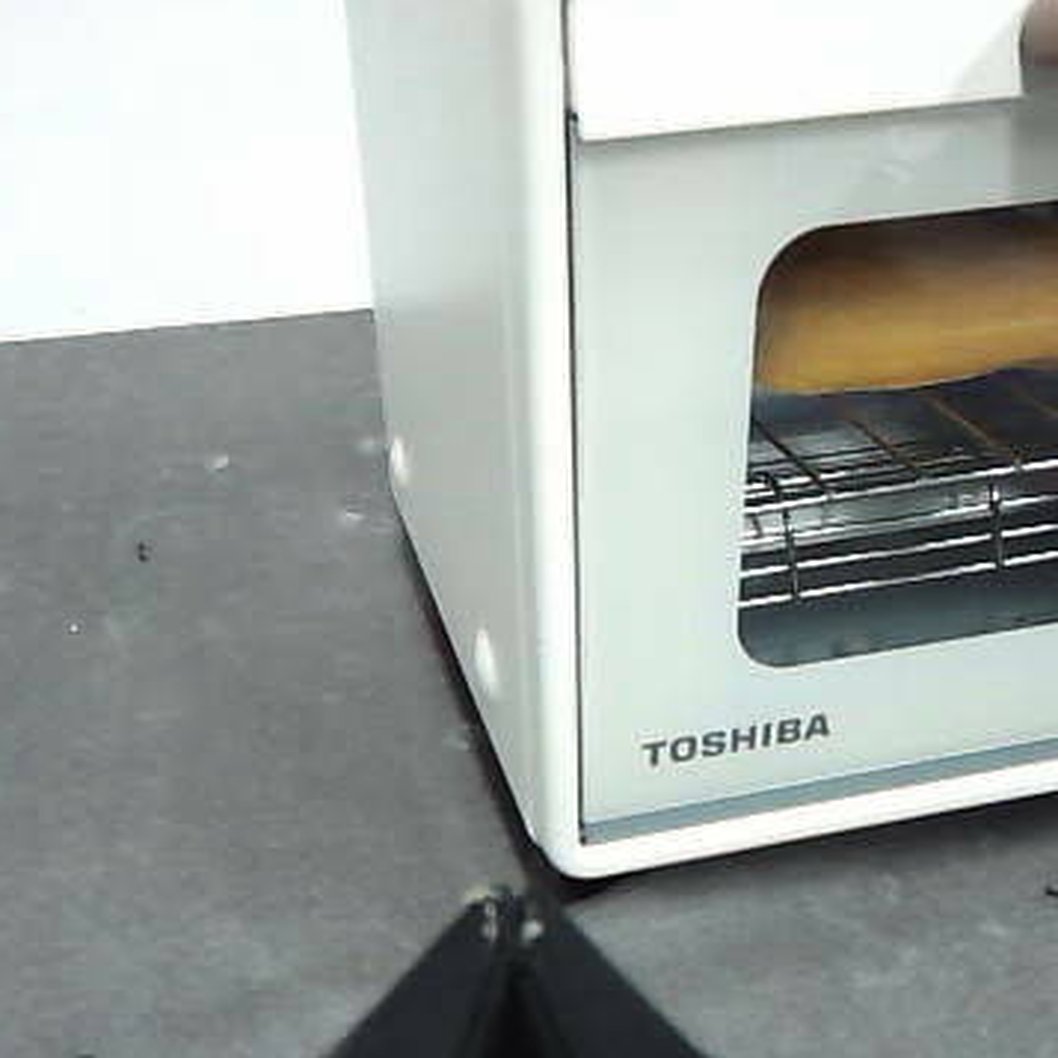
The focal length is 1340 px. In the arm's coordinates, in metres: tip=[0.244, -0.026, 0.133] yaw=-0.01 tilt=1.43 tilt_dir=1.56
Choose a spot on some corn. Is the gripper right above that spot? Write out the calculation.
Corn: pixel (991, 297)
Going straight down, the gripper lands: below the picture
Gap right in the picture ~ 0.119 m
Gap up in the picture ~ 0.241 m
Picture right, in the arm's axes = (cos(yaw), sin(yaw)) = (cos(-0.01), sin(-0.01)) = (1.000, -0.010)
Picture up, in the arm's axes = (-sin(yaw), cos(yaw)) = (0.010, 1.000)
Move = gap right * picture right + gap up * picture up = 0.119 * (1.000, -0.010) + 0.241 * (0.010, 1.000) = (0.121, 0.240) m
Target = tip + move = (0.244, -0.026) + (0.121, 0.240) = (0.365, 0.214) m
Distance to move = sqrt(0.121**2 + 0.240**2) = 0.269 m
Lined up (within 0.02 m)? 0.269 >= 0.02, so no
